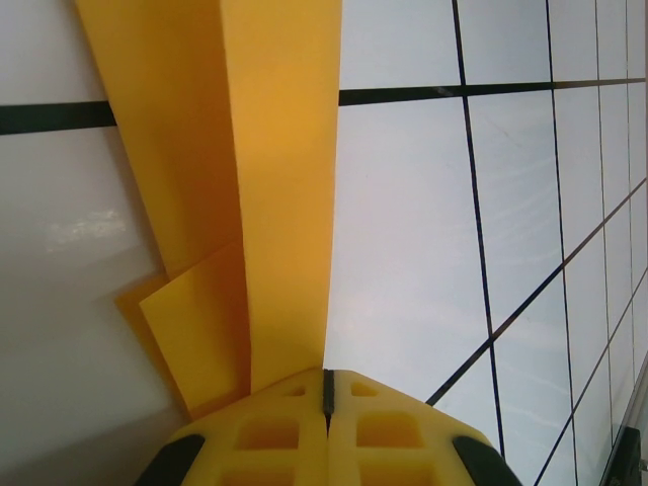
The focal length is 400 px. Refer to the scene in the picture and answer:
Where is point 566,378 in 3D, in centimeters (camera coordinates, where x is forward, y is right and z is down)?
(24.3, 15.0, 8.1)

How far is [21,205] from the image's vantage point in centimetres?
5.7

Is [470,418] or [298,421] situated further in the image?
[470,418]

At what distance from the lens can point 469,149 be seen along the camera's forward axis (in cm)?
14.9

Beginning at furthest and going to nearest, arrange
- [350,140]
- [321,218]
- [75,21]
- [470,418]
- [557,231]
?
[557,231], [470,418], [350,140], [321,218], [75,21]

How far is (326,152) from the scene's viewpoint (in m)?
0.080

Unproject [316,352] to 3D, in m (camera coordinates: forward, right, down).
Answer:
(0.088, -0.001, 0.024)

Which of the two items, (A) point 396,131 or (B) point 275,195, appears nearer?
(B) point 275,195

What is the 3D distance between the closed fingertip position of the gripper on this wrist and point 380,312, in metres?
0.030

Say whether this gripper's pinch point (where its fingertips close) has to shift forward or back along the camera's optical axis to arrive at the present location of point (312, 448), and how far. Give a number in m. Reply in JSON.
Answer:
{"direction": "back", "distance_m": 0.034}

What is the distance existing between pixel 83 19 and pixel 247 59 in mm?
25

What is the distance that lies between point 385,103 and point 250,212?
2.50 inches

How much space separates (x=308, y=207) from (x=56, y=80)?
0.046 metres

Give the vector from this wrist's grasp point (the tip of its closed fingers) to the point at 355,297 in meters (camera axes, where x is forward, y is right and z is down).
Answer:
(0.014, 0.008, -0.020)

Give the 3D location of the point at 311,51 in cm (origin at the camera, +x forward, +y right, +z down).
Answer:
(7.3, -0.2, -3.5)

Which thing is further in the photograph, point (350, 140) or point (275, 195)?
point (350, 140)

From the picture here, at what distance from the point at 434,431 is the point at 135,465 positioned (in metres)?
0.052

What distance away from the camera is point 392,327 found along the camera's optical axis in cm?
11.9

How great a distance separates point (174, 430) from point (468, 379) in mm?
117

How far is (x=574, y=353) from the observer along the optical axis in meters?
0.254

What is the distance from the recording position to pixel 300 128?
0.074 meters

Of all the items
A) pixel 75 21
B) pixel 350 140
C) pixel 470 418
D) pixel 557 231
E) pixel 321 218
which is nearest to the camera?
pixel 75 21

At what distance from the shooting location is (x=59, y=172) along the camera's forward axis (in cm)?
6.0

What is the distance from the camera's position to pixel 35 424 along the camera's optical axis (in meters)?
0.059

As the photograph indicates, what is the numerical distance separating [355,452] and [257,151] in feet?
0.165

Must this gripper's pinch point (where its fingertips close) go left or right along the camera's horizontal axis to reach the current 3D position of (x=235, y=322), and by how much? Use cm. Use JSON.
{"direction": "left", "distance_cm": 1.8}

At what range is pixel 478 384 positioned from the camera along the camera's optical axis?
0.524 feet
